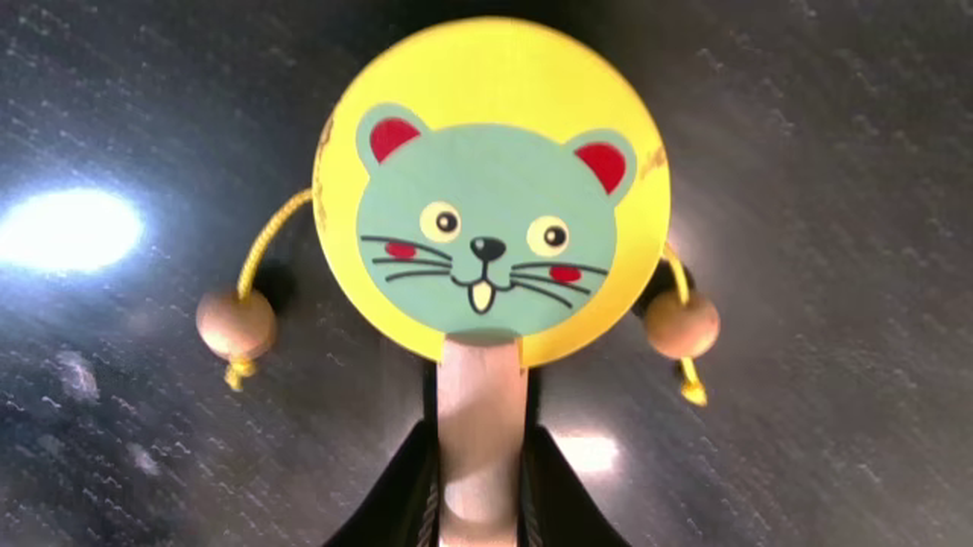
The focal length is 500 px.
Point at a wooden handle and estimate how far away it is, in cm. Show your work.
Location: (481, 379)
Edges: (440, 443), (522, 443)
Span in pixels = 522 − 440 = 82 px
Real span ≈ 1.4 cm
Distance from the camera = focal length × real span ÷ span in pixels = 500 × 1.4 ÷ 82 = 8.5 cm
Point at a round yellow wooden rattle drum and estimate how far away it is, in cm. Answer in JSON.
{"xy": [488, 192], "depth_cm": 7.1}
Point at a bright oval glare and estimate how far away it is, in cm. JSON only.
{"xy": [72, 228], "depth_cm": 8.7}
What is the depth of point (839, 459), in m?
0.109
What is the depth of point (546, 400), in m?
0.101
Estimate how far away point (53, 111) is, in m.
0.078
